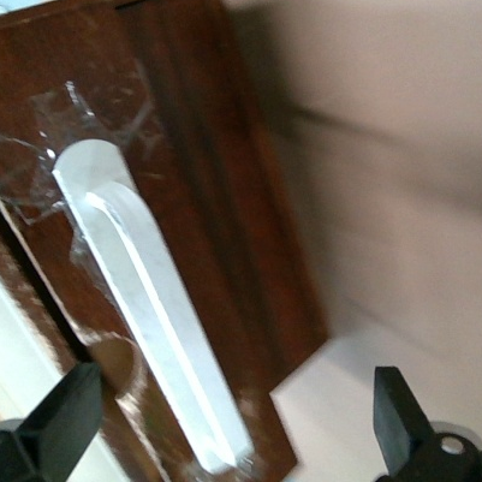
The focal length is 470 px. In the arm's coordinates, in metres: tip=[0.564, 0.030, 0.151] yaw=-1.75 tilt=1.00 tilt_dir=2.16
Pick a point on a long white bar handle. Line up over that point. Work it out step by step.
Long white bar handle: at (150, 303)
Where the gripper would land: (472, 152)
Error right in the picture ≈ -0.081 m
Error up in the picture ≈ -0.068 m
Picture right, in the arm's axes = (cos(yaw), sin(yaw)) = (cos(-1.75), sin(-1.75)) = (-0.178, -0.984)
Picture up, in the arm's axes = (-sin(yaw), cos(yaw)) = (0.984, -0.178)
Move = error right × picture right + error up × picture up = -0.081 × (-0.178, -0.984) + (-0.068) × (0.984, -0.178) = (-0.052, 0.092) m
Target = tip + move = (0.564, 0.030) + (-0.052, 0.092) = (0.512, 0.122) m
Length of the move = √((-0.052)² + 0.092²) = 0.106 m
Lined up before the move (within 0.02 m)? 0.106 ≥ 0.02, so no
